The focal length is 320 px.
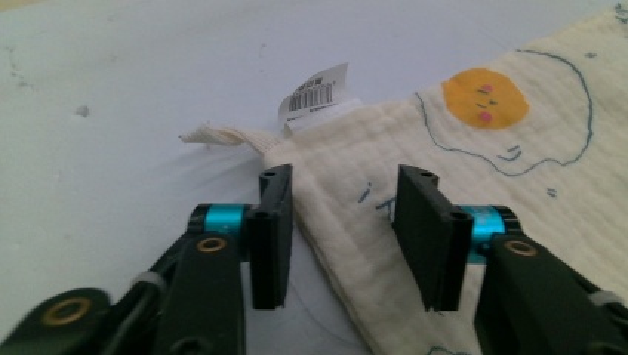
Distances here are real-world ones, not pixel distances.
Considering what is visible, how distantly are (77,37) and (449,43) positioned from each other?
0.189 meters

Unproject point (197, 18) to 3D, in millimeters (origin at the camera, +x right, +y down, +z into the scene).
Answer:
(-62, -85, 171)

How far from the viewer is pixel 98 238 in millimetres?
109

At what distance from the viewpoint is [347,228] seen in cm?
9.5

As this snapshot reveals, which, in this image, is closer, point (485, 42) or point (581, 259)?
point (581, 259)

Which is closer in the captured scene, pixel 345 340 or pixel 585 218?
pixel 345 340

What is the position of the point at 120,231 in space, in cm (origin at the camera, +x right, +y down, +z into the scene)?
(-6.7, 1.9, 11.1)

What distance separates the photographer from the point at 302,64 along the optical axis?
15.3 centimetres

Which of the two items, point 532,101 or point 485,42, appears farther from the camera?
point 485,42

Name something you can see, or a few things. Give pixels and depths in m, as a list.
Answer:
- barcode tag [316,93]: 0.112 m

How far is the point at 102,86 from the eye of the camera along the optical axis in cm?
14.5

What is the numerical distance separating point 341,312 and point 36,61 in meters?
0.180

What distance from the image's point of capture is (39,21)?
168 mm

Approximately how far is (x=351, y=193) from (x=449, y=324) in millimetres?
44

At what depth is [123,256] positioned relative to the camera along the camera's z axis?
10.6 centimetres

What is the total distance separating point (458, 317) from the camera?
3.29 inches

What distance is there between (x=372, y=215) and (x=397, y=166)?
0.82 inches

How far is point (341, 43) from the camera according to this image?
16.2 cm
